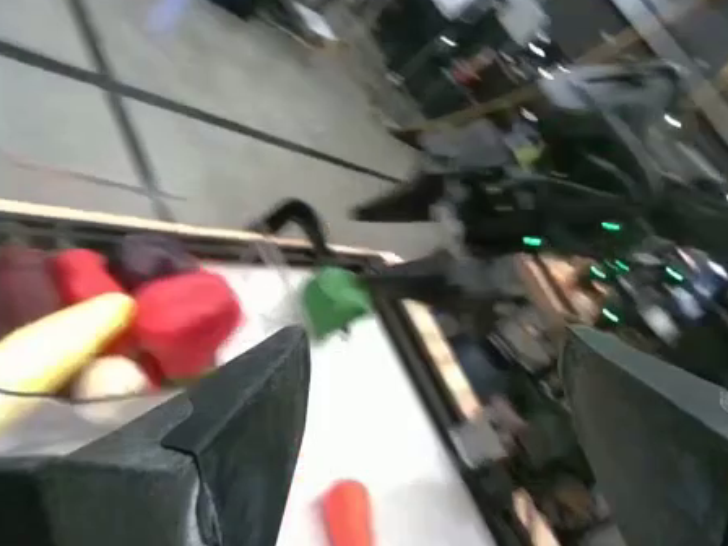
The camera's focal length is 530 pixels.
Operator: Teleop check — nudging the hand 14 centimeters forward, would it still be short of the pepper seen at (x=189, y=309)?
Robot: yes
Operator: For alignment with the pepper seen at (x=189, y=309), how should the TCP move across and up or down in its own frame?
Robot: You'd move 15.5 centimeters to the left and 10.9 centimeters down.
